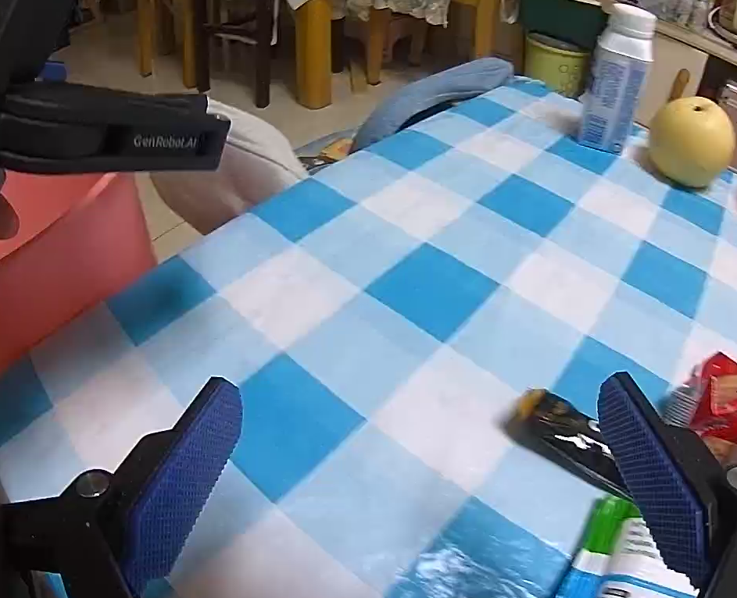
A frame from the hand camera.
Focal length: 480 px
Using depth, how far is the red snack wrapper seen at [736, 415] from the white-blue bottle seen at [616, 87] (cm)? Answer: 29.7 cm
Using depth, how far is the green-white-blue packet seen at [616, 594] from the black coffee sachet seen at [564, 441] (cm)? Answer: 7.2 cm
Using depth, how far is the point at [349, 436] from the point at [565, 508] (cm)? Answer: 9.8 cm
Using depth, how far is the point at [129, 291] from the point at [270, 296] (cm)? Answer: 8.8 cm
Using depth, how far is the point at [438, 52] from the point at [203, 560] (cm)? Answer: 196.9 cm
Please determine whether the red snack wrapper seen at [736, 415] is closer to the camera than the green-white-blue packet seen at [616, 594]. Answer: No
